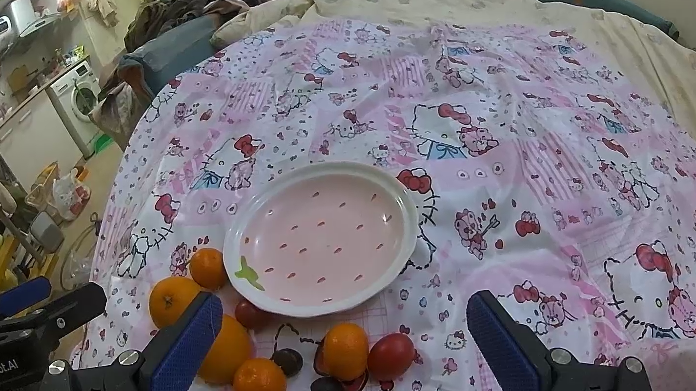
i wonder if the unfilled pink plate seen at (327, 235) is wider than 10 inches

No

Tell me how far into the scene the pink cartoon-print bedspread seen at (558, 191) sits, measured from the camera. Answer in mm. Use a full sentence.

The estimated depth of the pink cartoon-print bedspread seen at (558, 191) from the camera is 279 millimeters.

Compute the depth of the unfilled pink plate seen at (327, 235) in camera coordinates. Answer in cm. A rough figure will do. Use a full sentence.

The unfilled pink plate seen at (327, 235) lies at roughly 32 centimeters from the camera.

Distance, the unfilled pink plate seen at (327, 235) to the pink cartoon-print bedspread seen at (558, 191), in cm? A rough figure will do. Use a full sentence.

The Euclidean distance from the unfilled pink plate seen at (327, 235) to the pink cartoon-print bedspread seen at (558, 191) measures 27 centimeters.

